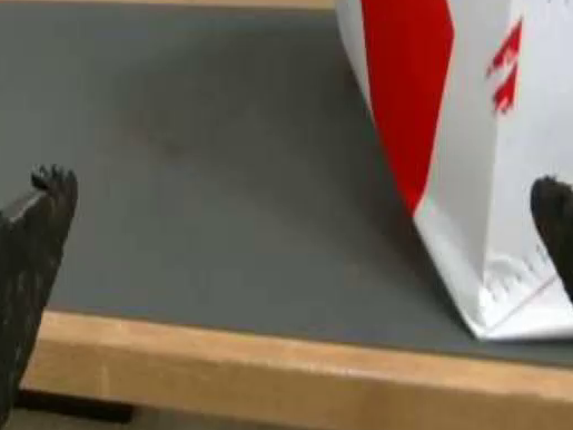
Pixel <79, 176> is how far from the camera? Depth: 31.2 centimetres.
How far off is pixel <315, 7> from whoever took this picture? About 58.4 centimetres.
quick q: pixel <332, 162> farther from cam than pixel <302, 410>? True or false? true
